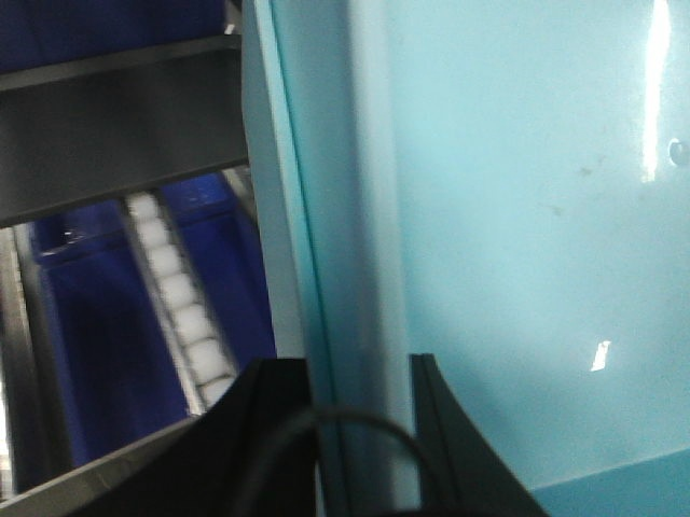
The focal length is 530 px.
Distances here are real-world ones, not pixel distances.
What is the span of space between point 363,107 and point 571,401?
152 millimetres

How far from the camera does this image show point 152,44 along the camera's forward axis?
0.69m

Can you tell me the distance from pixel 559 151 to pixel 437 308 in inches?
2.75

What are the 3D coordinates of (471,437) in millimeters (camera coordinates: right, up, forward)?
(21, -30, 78)

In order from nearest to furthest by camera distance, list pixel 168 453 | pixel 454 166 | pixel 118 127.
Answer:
pixel 168 453 → pixel 454 166 → pixel 118 127

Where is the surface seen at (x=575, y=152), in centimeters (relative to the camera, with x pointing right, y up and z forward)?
(8.4, 2.8, 18.5)

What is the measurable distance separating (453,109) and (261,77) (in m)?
0.06

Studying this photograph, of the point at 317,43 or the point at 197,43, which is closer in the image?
the point at 317,43

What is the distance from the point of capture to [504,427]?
0.18 metres

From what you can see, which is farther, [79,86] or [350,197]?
[79,86]

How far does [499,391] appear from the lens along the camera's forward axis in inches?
6.91

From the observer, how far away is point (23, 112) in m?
0.60

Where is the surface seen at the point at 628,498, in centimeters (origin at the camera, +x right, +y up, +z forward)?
(10.8, -9.7, 19.5)

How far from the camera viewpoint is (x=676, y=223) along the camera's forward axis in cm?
20.4

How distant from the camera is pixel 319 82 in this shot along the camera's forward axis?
0.10 meters

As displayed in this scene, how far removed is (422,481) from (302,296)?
0.04 m

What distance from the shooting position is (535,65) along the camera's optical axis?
0.560 ft

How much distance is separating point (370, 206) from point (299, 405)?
0.04 meters

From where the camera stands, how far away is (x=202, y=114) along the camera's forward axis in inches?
23.75

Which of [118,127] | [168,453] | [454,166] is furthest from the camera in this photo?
[118,127]

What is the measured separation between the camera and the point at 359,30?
80 millimetres

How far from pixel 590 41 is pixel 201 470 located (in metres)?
0.18

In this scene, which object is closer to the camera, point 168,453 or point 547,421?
point 168,453
